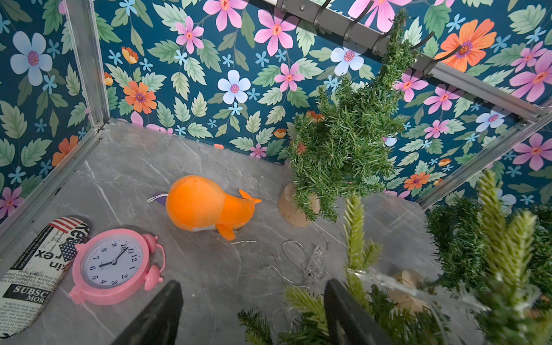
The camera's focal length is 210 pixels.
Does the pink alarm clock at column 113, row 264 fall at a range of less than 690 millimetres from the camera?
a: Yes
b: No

a

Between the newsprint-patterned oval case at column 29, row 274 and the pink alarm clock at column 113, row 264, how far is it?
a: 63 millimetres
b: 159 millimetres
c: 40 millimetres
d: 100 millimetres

d

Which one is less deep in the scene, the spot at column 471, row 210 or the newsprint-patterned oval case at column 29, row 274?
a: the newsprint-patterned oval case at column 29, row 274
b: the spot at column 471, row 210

a

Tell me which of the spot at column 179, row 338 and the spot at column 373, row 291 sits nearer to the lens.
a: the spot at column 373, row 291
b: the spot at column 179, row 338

a

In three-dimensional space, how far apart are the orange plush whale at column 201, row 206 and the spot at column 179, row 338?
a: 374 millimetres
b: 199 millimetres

b

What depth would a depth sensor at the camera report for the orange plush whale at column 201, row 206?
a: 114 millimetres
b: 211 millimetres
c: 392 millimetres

c

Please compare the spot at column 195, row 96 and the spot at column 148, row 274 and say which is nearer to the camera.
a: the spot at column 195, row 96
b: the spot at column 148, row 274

b

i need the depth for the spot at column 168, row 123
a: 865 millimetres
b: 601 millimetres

b

